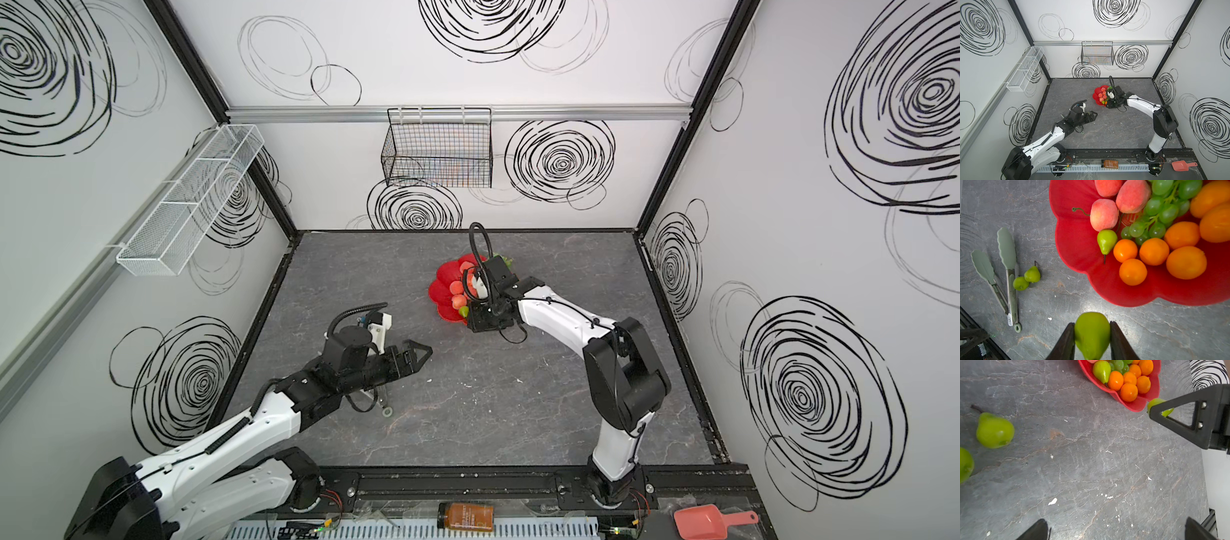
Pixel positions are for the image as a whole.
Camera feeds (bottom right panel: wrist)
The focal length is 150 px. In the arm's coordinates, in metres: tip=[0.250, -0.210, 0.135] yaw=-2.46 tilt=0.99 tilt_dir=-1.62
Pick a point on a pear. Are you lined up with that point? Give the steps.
Pear: at (1156, 402)
Going straight down, the gripper lands at: (1043, 499)
Offset right in the image: about 0.103 m
Offset up in the image: about 0.120 m
Image right, in the arm's axes = (cos(yaw), sin(yaw)) = (cos(-2.46), sin(-2.46)) = (-0.777, -0.630)
Image up, in the arm's axes = (-sin(yaw), cos(yaw)) = (0.630, -0.777)
Move = offset right * image right + offset up * image up = 0.103 * (-0.777, -0.630) + 0.120 * (0.630, -0.777) = (-0.004, -0.158) m
Target = tip + move = (0.250, -0.210) + (-0.004, -0.158) = (0.246, -0.368) m
Length of the move = sqrt((-0.004)^2 + (-0.158)^2) = 0.158 m
Lined up (within 0.02 m)? 0.158 >= 0.02, so no
